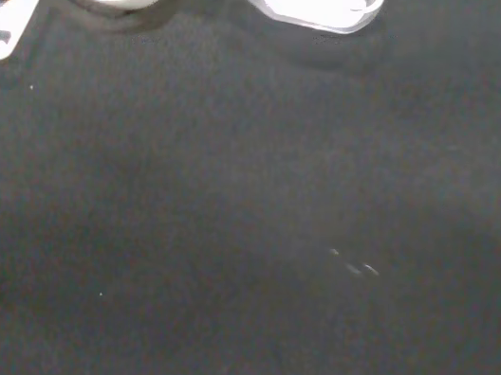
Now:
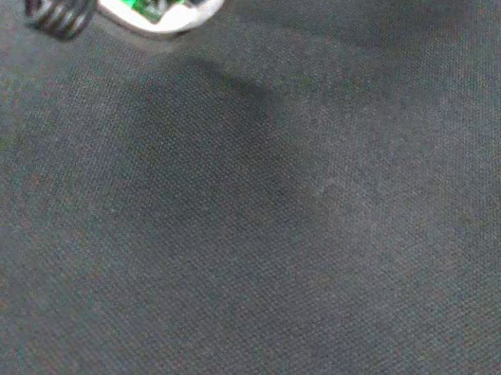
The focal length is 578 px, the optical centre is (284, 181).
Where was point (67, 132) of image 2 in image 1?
[204, 123]
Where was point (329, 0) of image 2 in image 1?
[343, 45]
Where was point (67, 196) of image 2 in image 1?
[207, 156]
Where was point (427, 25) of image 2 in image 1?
[400, 59]
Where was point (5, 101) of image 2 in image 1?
[172, 108]
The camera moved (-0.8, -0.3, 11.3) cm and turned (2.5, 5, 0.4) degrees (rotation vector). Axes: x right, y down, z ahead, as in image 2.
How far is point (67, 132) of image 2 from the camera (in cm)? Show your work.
Same point in image 1: (204, 123)
Lens distortion: small
With the camera's turn undone = (204, 123) rotated by (-2.5, -5, -0.4) degrees = (152, 148)
Shift in x = 152 - 67 = 85 px
Pixels from centre = 152 - 284 = -132 px
Depth = (focal length * move right - pixels from centre * move ahead) / shift = (578 * (-0.8) - (-132) * 11.3) / 85 = (-462.4 - (-1491.6)) / 85 = 1029.2 / 85 = 12.1 cm
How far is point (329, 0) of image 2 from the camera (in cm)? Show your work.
Same point in image 1: (343, 45)
Lens distortion: small
With the camera's turn undone = (343, 45) rotated by (-2.5, -5, -0.4) degrees = (291, 72)
Shift in y = 72 - 0 = 72 px
Pixels from centre = 72 - 181 = -109 px
Depth = (focal length * move down - pixels from centre * move ahead) / shift = (578 * (-0.3) - (-109) * 11.3) / 72 = (-173.4 - (-1231.7)) / 72 = 1058.3 / 72 = 14.7 cm
